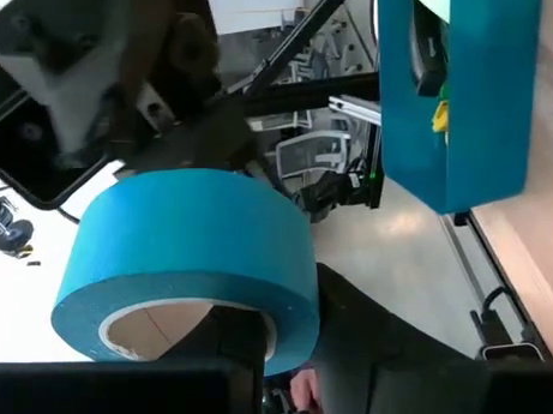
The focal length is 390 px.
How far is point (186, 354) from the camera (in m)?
0.060
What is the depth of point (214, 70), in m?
0.171
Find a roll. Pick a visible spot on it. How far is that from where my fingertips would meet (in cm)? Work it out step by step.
Where the fingertips would meet: at (282, 280), depth ≈ 10.9 cm
Roll: at (193, 243), depth ≈ 7.6 cm
Ahead = object depth − fingertip depth = 7.6 − 10.9 = -3.3 cm
Right of the fingertips ≈ -2.0 cm
Down from the fingertips ≈ -1.3 cm
Total distance = √(ahead² + right² + down²) = √((-3.3)² + (-2.0)² + (-1.3)²) = 4.1 cm
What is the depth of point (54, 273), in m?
3.185
